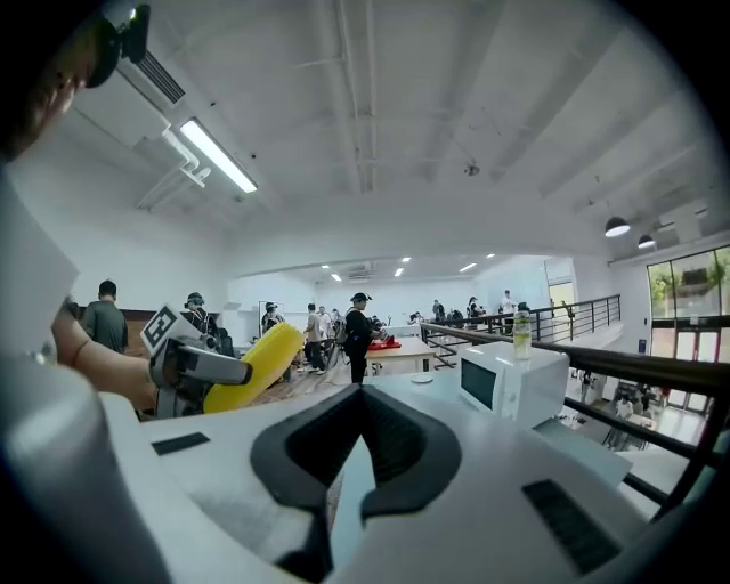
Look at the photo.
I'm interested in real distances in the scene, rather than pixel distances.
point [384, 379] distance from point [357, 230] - 2.29 m
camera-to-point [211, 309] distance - 2.38 m
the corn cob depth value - 0.17 m
